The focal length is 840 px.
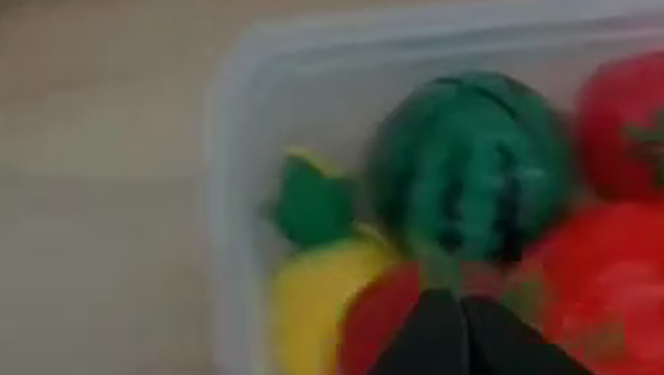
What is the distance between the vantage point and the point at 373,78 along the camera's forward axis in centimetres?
28.6

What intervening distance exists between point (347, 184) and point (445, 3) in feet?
0.247

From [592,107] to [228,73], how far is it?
120 millimetres

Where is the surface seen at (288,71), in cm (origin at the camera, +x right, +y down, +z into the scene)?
(-1.4, -3.9, 28.4)

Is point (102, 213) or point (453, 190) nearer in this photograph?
point (453, 190)

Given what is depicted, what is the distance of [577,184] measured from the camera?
0.229 metres

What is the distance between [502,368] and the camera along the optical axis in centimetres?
8.1

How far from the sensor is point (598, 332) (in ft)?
0.642

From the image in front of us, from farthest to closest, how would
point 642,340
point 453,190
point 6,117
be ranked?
1. point 6,117
2. point 453,190
3. point 642,340

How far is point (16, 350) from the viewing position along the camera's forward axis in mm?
277

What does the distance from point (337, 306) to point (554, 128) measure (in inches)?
3.11

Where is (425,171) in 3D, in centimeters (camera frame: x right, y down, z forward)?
(2.6, -0.4, 22.9)

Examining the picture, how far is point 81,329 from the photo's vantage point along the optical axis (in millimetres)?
279

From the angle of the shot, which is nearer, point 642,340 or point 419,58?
point 642,340

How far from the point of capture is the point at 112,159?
280mm

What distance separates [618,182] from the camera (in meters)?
0.226

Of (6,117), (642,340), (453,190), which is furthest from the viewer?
(6,117)

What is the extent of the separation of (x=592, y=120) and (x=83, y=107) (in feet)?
0.531

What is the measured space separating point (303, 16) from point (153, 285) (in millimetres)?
103

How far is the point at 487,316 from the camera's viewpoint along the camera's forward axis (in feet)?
0.317

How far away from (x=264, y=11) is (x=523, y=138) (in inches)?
4.15

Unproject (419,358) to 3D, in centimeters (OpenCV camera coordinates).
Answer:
(0.9, 1.7, 8.3)

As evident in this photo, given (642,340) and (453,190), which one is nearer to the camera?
(642,340)
